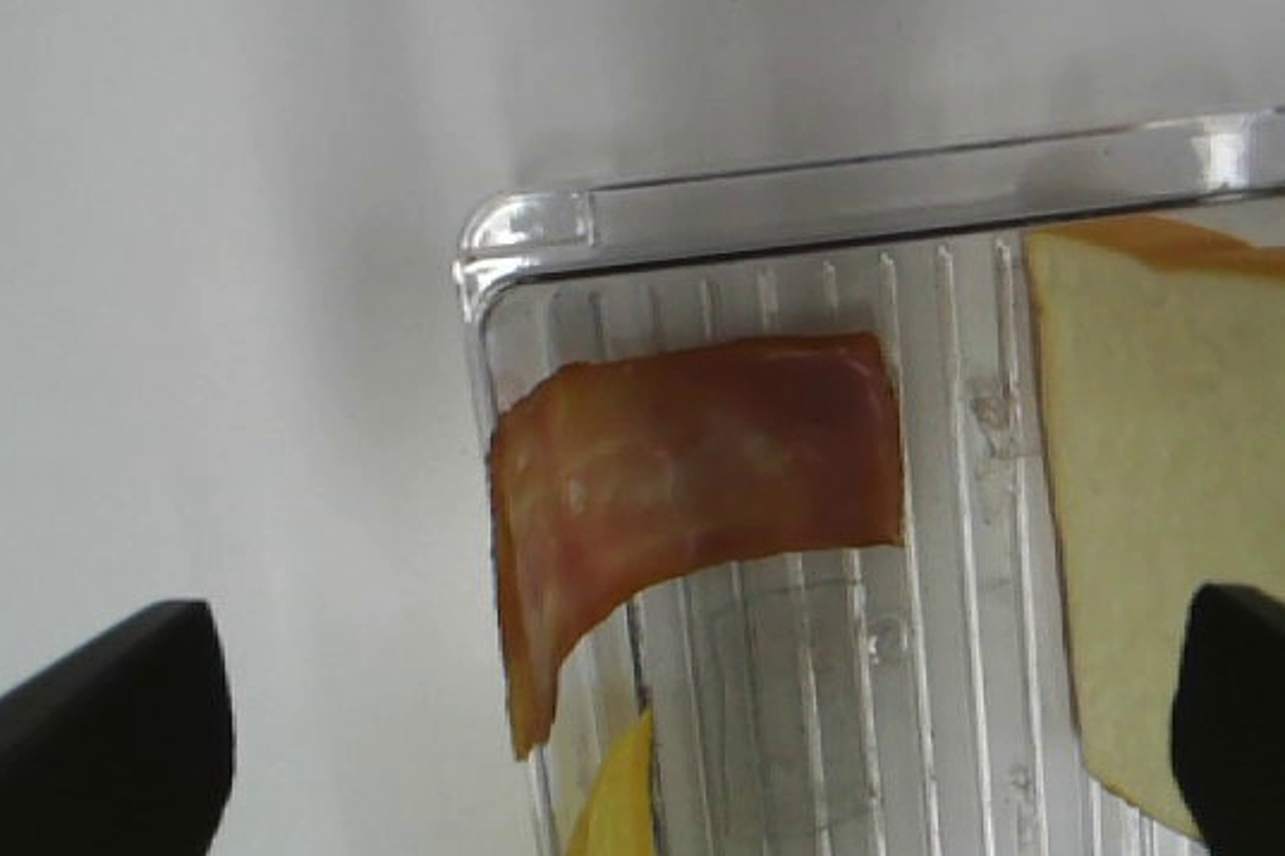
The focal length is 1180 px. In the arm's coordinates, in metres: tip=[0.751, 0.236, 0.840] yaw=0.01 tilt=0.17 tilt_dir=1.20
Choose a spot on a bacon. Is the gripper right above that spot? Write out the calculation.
Bacon: at (644, 472)
Where the gripper would land: (655, 424)
Error right in the image ≈ -0.002 m
Error up in the image ≈ -0.009 m
Image right, in the arm's axes = (cos(yaw), sin(yaw)) = (cos(0.01), sin(0.01)) = (1.000, 0.010)
Image up, in the arm's axes = (-sin(yaw), cos(yaw)) = (-0.010, 1.000)
Move = error right × image right + error up × image up = -0.002 × (1.000, 0.010) + (-0.009) × (-0.010, 1.000) = (-0.002, -0.009) m
Target = tip + move = (0.751, 0.236) + (-0.002, -0.009) = (0.749, 0.227) m
Distance to move = √((-0.002)² + (-0.009)²) = 0.009 m
Lined up (within 0.02 m)? 0.009 < 0.02, so yes
